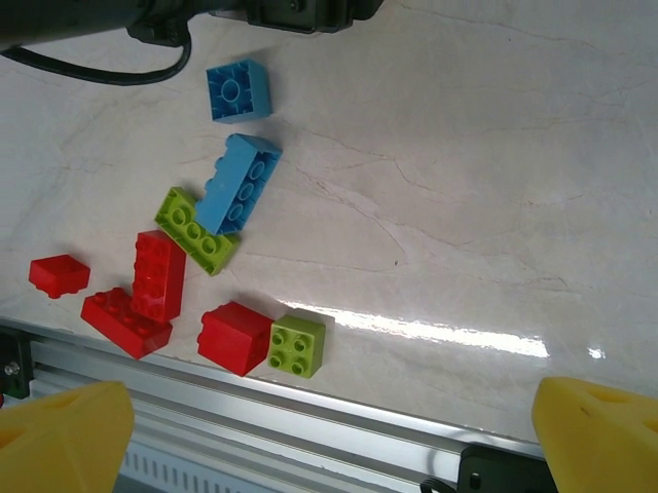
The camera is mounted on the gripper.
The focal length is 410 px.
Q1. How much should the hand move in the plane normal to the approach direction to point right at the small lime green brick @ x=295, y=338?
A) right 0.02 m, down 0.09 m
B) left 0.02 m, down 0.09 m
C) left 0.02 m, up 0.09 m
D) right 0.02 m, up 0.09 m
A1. B

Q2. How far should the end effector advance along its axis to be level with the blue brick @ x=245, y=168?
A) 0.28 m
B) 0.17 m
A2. B

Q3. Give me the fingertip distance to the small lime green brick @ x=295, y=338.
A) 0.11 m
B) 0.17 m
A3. B

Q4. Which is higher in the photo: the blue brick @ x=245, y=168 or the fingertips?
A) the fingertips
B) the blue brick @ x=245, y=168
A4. B

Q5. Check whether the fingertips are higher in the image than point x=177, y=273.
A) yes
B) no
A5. B

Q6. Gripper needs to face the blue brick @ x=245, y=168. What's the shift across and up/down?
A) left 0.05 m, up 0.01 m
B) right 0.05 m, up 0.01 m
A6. A

